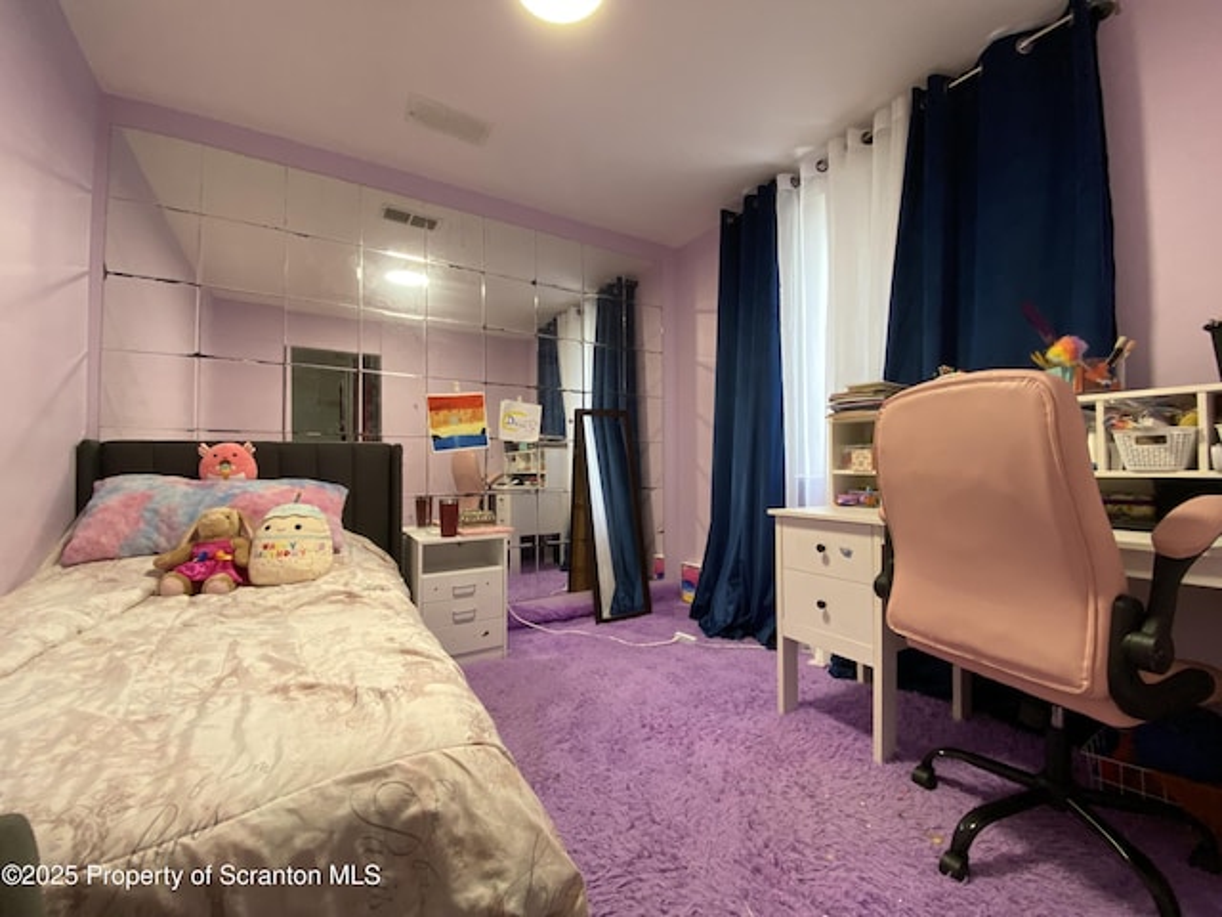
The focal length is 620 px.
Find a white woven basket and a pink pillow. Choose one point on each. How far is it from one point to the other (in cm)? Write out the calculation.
White woven basket: at (1156, 447), depth ≈ 133.2 cm
Pink pillow: at (178, 509), depth ≈ 170.2 cm
Difference across the image ≈ 238.1 cm
Depth difference = 170.2 − 133.2 = 37.0 cm
Distance = √(difference across the image² + depth difference²) = √(238.1² + 37.0²) = 241.0 cm
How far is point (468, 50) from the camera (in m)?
1.761
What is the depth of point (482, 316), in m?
2.553
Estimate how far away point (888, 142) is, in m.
1.986
